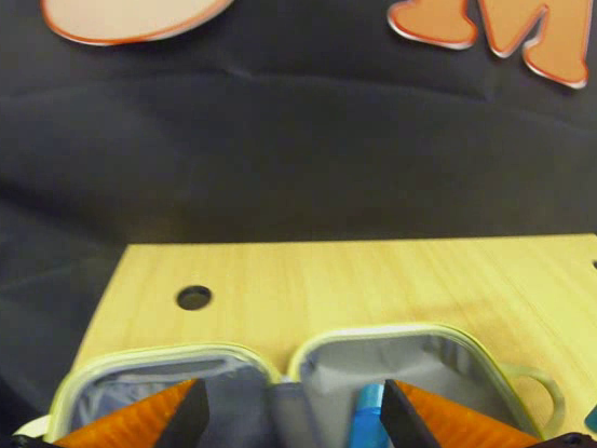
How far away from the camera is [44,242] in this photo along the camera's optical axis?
0.510m

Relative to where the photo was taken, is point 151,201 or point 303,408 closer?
point 303,408

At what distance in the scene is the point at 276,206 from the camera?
541 mm

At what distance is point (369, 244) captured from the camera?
0.663 m

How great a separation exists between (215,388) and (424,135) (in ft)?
1.539

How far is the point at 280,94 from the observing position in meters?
0.419

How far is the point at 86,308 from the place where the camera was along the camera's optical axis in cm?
58.7

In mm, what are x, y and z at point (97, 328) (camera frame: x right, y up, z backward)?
(-289, -167, -414)

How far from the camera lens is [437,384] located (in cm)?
35.0

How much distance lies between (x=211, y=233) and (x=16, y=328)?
0.485 metres

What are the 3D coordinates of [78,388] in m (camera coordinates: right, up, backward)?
(-0.229, -0.190, -0.266)

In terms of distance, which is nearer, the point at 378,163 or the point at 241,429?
the point at 241,429

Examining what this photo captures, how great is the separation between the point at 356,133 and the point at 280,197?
160 millimetres

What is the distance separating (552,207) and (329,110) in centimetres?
50.5

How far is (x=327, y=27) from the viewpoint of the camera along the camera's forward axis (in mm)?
359

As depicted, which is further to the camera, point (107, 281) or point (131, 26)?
point (107, 281)

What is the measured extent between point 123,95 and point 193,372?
0.401 meters

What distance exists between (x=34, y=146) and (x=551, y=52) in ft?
2.637

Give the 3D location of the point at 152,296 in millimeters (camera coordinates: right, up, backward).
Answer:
(-230, -127, -498)

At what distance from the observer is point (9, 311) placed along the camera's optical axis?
1.598 ft

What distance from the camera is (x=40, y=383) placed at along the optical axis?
54.3 centimetres

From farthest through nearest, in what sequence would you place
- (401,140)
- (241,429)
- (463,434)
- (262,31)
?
(401,140)
(262,31)
(241,429)
(463,434)

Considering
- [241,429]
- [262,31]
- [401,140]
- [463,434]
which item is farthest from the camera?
[401,140]
